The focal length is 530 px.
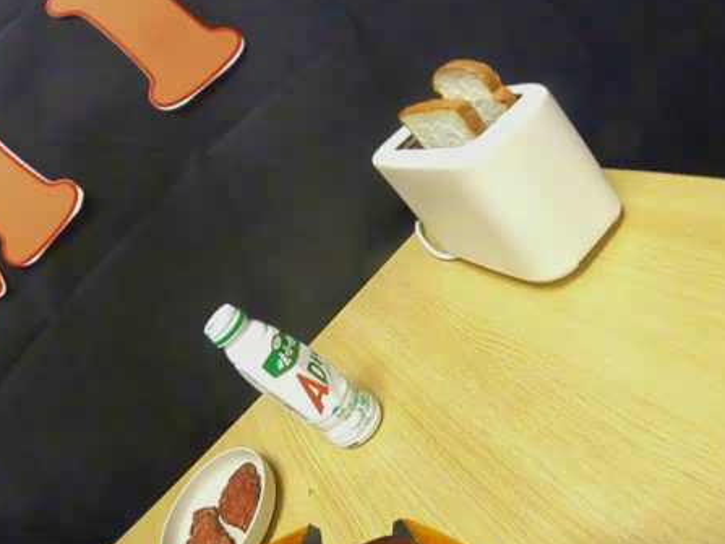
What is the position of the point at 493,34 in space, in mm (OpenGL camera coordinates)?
(228, 468, -799)

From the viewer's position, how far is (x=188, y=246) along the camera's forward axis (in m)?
0.721

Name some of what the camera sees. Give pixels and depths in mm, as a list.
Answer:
- toaster (505, 176): 369 mm
- bottle (297, 377): 406 mm
- plate (216, 513): 524 mm

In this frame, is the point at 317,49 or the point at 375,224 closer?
the point at 317,49

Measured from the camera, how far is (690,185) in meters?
0.387

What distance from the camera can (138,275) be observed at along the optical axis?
0.701 meters

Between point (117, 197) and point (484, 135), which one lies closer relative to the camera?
point (484, 135)

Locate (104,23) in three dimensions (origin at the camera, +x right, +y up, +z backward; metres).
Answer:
(-0.359, 0.405, -0.593)

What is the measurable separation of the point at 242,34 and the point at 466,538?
0.739 metres

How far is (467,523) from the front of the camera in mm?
303

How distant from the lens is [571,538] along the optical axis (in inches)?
9.55

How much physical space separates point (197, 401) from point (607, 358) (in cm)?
64.6

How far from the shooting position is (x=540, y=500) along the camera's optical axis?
27.9 centimetres

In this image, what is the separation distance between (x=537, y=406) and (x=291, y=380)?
19.2 cm

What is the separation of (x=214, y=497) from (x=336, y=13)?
0.785 meters

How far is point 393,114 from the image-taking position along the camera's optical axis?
0.786 m

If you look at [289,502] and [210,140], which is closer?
[289,502]

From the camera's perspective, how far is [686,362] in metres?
0.278
